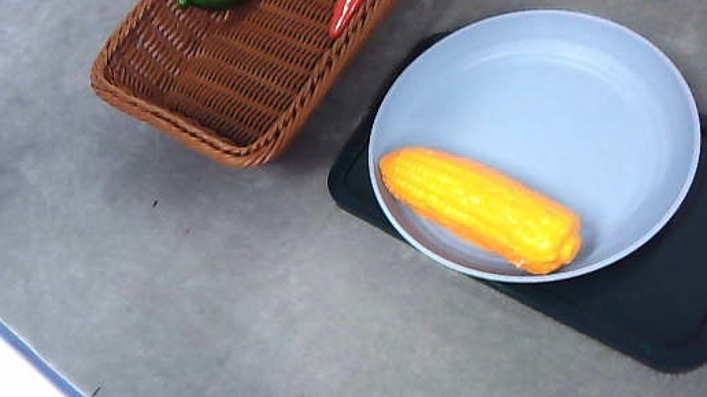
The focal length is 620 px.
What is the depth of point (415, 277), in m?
0.423
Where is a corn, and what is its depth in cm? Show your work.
Pixel: (452, 189)
Edge pixels: (388, 154), (574, 254)
Size in pixels = √((574 - 388)² + (254 - 154)²) = 211 px
True size ≈ 13.4 cm
Depth = focal length · true size / size in pixels = 620 · 13.4 / 211 = 39.4 cm
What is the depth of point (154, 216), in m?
0.513
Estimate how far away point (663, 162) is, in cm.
38.3
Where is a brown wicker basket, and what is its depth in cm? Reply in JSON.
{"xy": [230, 80], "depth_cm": 53.1}
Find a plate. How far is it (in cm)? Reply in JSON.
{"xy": [562, 99], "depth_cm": 42.9}
